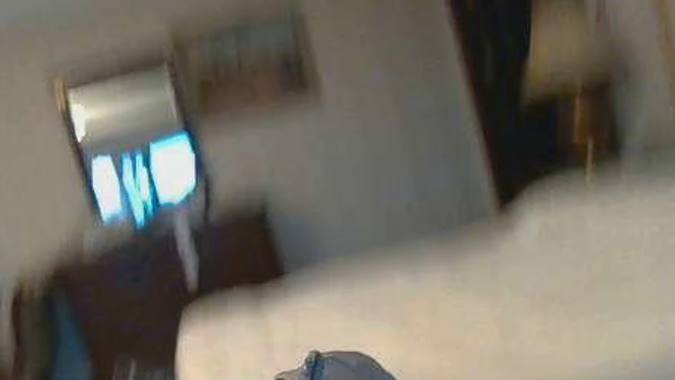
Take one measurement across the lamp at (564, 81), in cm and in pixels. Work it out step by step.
Physical size: about 37.3 cm
Edge pixels: (525, 84), (608, 79)
Size in pixels = sqrt((608 - 525)^2 + (84 - 79)^2) = 83 px
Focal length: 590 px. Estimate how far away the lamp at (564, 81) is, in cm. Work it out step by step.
Depth = focal length * physical size / size in pixels = 590 * 37.3 / 83 = 265.1 cm
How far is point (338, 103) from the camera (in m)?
3.754
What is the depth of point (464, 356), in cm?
86.2
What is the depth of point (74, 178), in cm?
353.1
